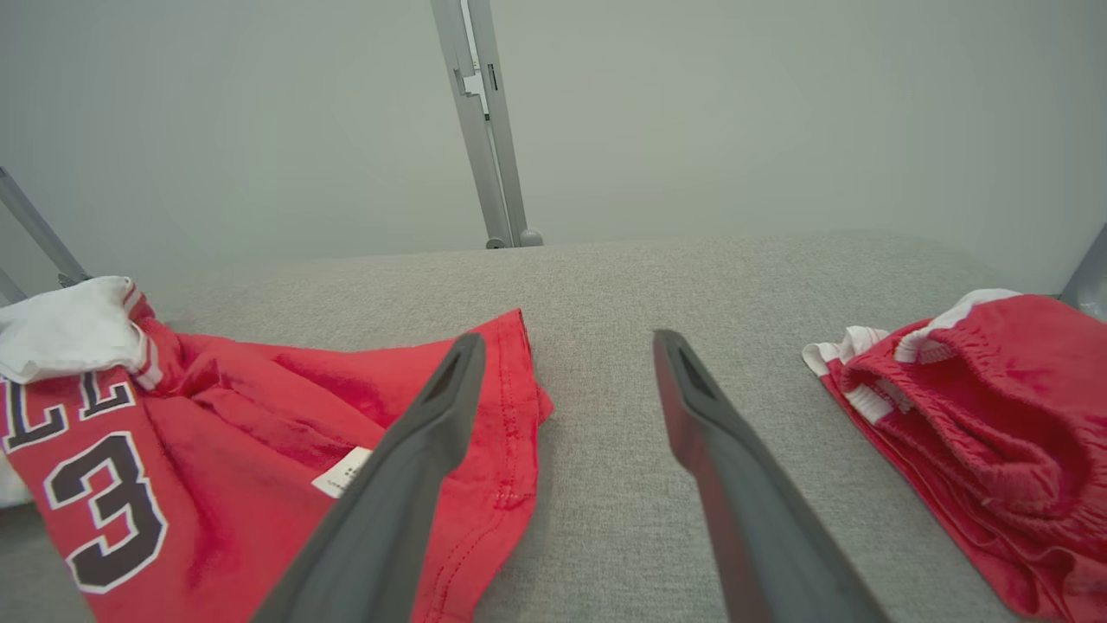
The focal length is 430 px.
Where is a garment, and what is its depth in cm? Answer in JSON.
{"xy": [260, 432], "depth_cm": 21.9}
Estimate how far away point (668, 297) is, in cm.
32.1
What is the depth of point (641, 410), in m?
0.236
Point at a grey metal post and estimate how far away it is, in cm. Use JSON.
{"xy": [477, 131], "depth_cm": 66.1}
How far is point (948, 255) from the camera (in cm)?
35.4
